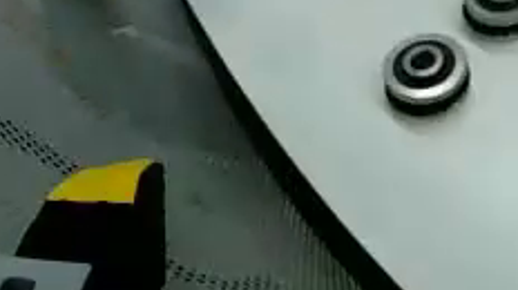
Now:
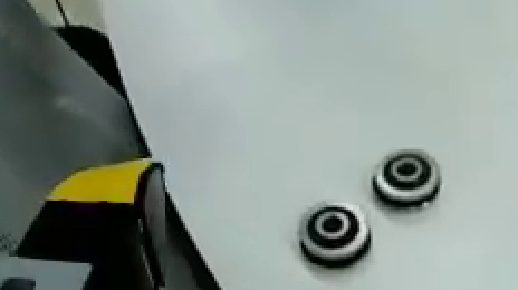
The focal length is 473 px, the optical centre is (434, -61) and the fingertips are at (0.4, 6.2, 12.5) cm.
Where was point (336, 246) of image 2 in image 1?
[428, 86]
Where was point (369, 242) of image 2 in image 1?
[467, 78]
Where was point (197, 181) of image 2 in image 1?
[259, 58]
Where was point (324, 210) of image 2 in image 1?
[412, 46]
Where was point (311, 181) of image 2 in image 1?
[390, 23]
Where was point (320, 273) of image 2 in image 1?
[410, 123]
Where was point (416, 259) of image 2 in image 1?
[515, 98]
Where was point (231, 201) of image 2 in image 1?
[300, 67]
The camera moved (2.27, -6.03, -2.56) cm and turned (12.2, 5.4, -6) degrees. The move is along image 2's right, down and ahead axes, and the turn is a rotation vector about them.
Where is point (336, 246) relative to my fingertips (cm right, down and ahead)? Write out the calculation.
In image 1: (428, 86)
Lens distortion: too large to triangulate
Estimated depth: about 21.9 cm
Right of the camera: about -5.5 cm
Down from the camera: about 17.1 cm
Offset = (right, down, depth) - fingertips = (-5.5, 17.1, 21.9) - (0.4, 6.2, 12.5) = (-5.9, 10.9, 9.4) cm
Would the fingertips close on that exact spot? no
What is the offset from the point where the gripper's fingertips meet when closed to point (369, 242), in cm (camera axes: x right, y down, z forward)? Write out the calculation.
In image 1: (467, 78)
Lens distortion: too large to triangulate
Estimated depth: about 23.4 cm
Right of the camera: about -3.8 cm
Down from the camera: about 17.8 cm
Offset = (right, down, depth) - fingertips = (-3.8, 17.8, 23.4) - (0.4, 6.2, 12.5) = (-4.2, 11.6, 10.9) cm
Would the fingertips close on that exact spot? no
